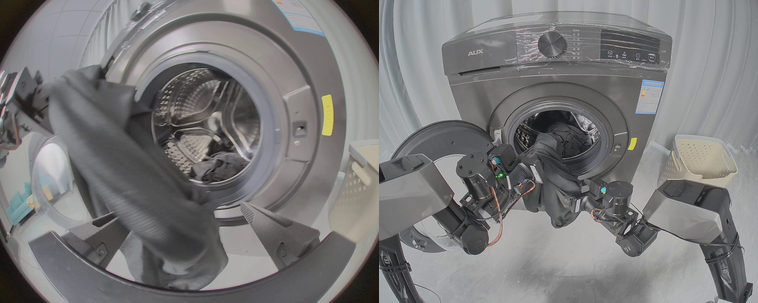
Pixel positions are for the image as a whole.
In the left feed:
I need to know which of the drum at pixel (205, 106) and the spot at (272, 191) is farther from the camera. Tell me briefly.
The farther one is the drum at pixel (205, 106).
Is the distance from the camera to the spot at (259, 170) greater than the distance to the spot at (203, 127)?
No.
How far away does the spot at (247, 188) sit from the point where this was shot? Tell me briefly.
168 millimeters.
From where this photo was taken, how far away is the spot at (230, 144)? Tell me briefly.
About 442 millimeters.
